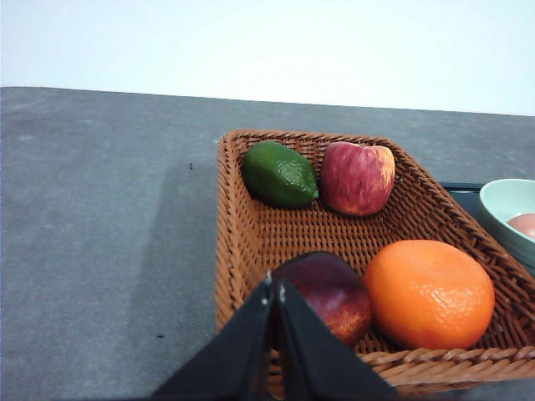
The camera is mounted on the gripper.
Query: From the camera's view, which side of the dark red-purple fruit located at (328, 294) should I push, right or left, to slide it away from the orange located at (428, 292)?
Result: Right
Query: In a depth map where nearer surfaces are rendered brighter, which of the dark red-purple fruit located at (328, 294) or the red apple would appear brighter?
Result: The dark red-purple fruit
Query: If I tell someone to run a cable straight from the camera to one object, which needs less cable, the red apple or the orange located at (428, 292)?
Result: The orange
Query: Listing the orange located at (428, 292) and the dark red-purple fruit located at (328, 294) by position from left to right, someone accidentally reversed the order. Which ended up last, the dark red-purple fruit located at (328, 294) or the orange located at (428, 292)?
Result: The dark red-purple fruit
